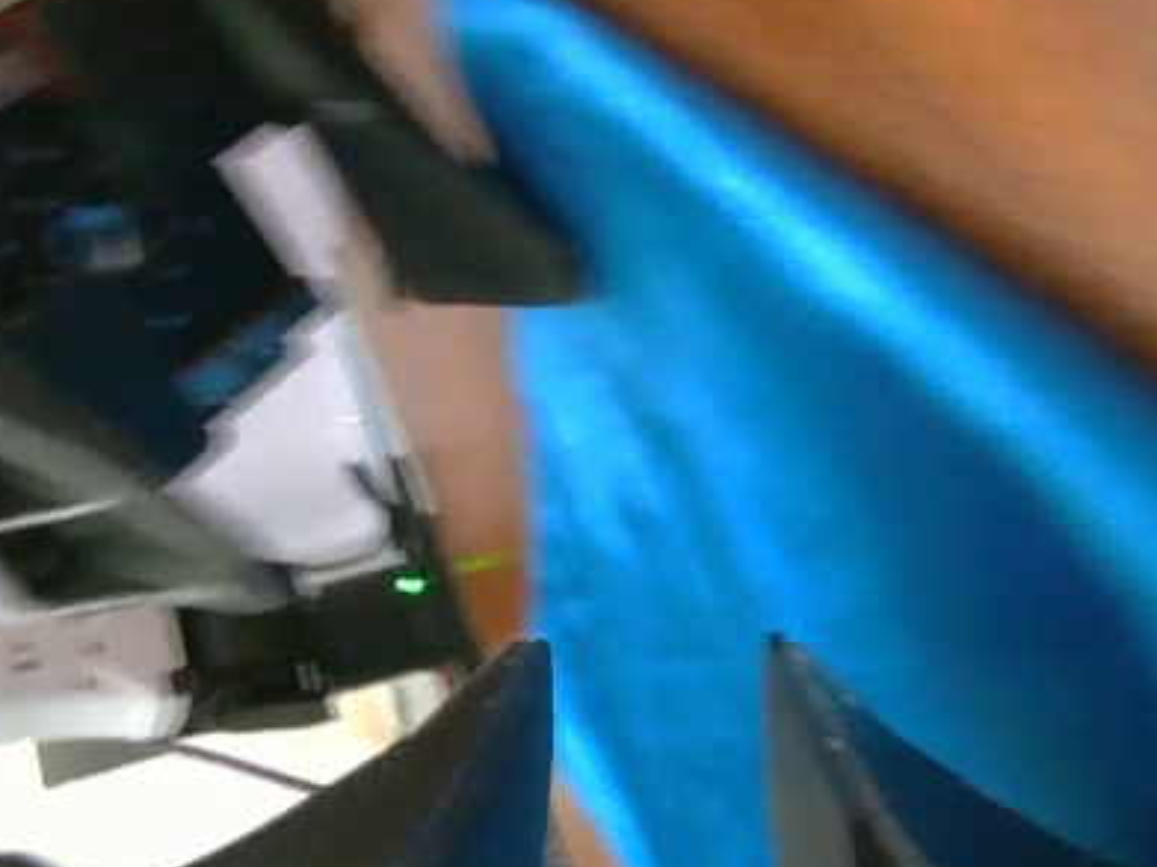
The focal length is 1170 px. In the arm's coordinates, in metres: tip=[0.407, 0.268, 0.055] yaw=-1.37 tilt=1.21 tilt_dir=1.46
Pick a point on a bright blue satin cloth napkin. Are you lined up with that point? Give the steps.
Bright blue satin cloth napkin: at (809, 427)
Spot straight below the gripper: (879, 599)
Gap right in the image ≈ -0.020 m
Gap up in the image ≈ 0.016 m
Image right, in the arm's axes = (cos(yaw), sin(yaw)) = (cos(-1.37), sin(-1.37)) = (0.199, -0.980)
Image up, in the arm's axes = (-sin(yaw), cos(yaw)) = (0.980, 0.199)
Move = gap right × image right + gap up × image up = -0.020 × (0.199, -0.980) + 0.016 × (0.980, 0.199) = (0.012, 0.023) m
Target = tip + move = (0.407, 0.268) + (0.012, 0.023) = (0.419, 0.291) m
Length of the move = √(0.012² + 0.023²) = 0.026 m
Lined up (within 0.02 m)? 0.026 ≥ 0.02, so no
